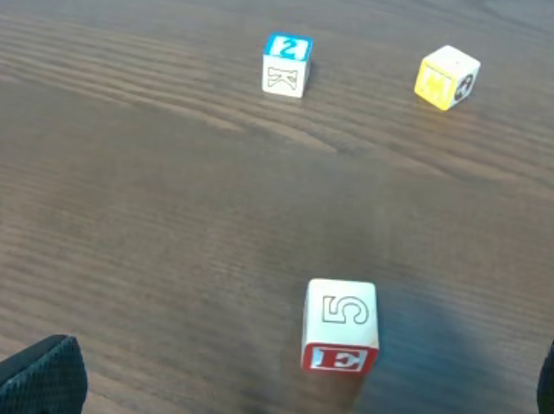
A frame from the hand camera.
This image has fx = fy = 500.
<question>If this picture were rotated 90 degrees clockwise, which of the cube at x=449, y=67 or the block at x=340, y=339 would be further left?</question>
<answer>the block</answer>
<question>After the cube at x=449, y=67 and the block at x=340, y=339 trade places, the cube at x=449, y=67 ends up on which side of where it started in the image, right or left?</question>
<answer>left</answer>
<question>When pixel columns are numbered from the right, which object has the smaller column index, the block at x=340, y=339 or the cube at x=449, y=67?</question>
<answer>the cube</answer>
